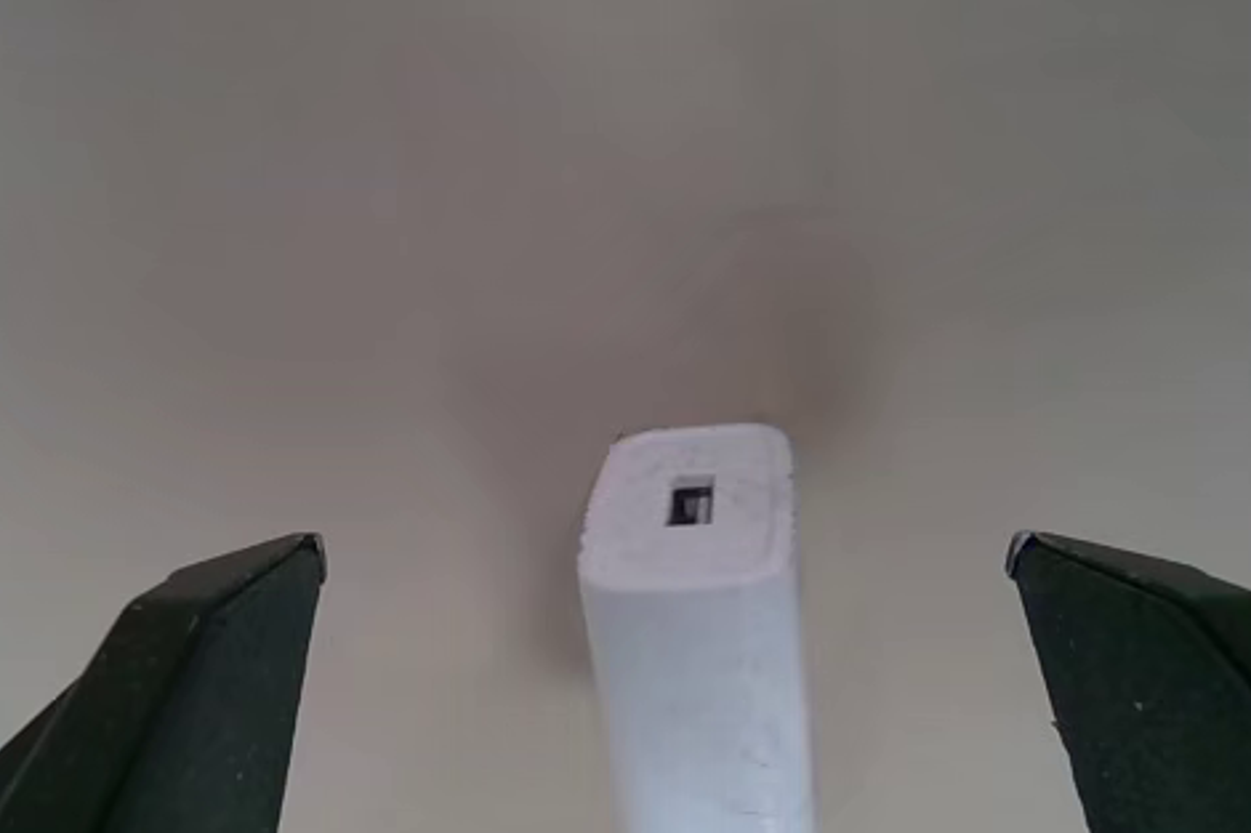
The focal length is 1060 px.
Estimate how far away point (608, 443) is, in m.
0.127
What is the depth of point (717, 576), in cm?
9.7
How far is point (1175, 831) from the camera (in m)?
0.076
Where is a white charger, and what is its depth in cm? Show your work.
Pixel: (688, 546)
Edges: (596, 677), (803, 663)
Apparent size = sqrt((803 - 596)**2 + (677 - 663)**2) = 207 px
Physical size ~ 2.1 cm
Depth = focal length * physical size / apparent size = 1060 * 2.1 / 207 = 10.8 cm
